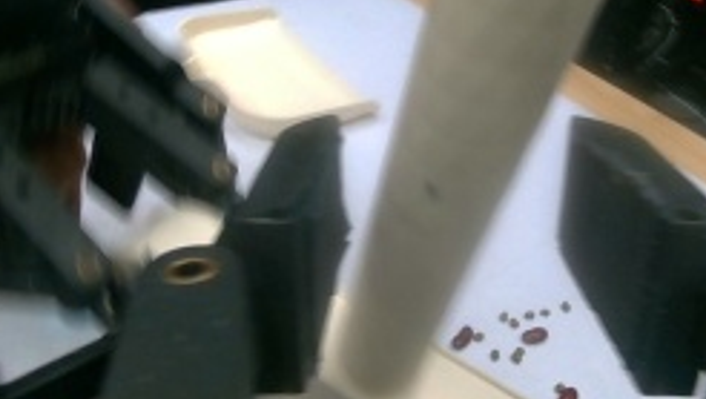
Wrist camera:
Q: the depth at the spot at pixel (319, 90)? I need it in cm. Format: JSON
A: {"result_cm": 49.3}
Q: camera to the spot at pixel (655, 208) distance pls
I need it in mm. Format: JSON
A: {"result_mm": 72}
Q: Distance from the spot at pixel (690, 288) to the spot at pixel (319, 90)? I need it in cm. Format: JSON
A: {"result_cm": 43.8}
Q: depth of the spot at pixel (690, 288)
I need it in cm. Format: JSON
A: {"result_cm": 7.1}
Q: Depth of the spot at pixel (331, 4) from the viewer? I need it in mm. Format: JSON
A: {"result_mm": 622}
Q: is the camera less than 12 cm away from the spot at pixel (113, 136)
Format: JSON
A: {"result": false}
